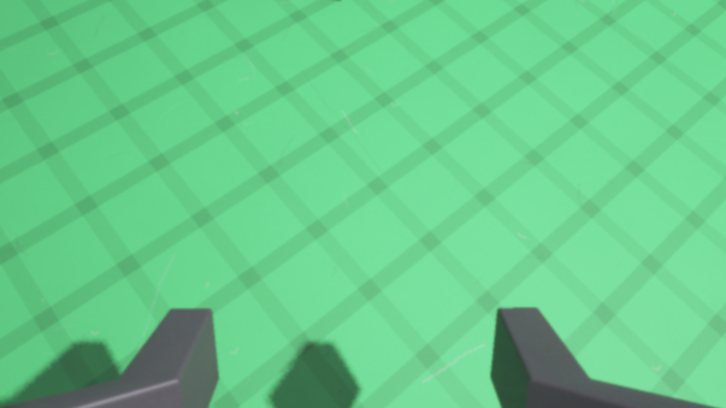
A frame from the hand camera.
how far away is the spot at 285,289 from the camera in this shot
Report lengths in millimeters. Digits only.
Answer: 196
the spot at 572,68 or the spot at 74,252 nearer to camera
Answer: spot at 74,252
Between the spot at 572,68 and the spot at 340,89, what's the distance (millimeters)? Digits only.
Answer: 110
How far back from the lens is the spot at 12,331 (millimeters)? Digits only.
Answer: 182
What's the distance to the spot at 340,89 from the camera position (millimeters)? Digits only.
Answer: 239
